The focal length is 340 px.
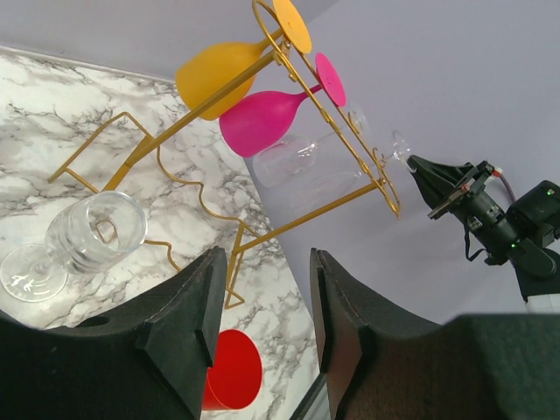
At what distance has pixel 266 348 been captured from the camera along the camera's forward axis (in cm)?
66.3

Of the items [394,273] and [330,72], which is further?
[394,273]

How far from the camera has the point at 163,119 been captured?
659mm

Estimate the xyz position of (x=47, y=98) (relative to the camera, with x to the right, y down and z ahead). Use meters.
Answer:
(-0.335, -0.165, 0.482)

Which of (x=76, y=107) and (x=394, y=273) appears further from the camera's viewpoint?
(x=394, y=273)

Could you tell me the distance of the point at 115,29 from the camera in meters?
0.525

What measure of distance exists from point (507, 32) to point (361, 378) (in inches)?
27.86

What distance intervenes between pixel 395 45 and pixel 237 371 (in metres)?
0.637

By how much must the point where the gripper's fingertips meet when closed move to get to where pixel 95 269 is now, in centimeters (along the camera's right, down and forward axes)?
(-16.5, 3.2, 16.4)

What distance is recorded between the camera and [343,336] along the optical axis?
8.3 cm

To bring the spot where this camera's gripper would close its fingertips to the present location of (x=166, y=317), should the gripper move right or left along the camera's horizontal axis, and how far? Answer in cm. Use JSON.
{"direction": "left", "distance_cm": 2.0}

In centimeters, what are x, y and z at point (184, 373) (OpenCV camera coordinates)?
(-2.7, 4.3, 9.2)

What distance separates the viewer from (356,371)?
6.9 centimetres

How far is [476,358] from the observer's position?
1.31 inches

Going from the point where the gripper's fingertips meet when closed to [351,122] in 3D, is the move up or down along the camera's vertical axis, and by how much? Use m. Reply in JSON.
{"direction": "up", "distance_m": 0.145}

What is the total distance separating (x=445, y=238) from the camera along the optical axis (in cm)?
67.8

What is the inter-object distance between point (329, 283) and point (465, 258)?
66.1cm

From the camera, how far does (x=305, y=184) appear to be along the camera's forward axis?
80.1cm

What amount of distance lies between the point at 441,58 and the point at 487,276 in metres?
0.422

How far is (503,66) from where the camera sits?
58.2cm

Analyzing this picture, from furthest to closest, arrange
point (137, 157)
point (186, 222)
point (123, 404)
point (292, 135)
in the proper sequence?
1. point (186, 222)
2. point (292, 135)
3. point (137, 157)
4. point (123, 404)

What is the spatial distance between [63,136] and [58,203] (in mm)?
106

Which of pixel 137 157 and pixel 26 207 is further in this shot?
pixel 137 157

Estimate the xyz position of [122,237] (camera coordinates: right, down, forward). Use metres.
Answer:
(-0.146, 0.021, 0.311)

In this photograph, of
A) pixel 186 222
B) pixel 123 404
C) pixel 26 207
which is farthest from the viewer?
pixel 186 222

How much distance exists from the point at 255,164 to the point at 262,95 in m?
0.115

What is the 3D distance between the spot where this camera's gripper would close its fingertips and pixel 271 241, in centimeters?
66.2
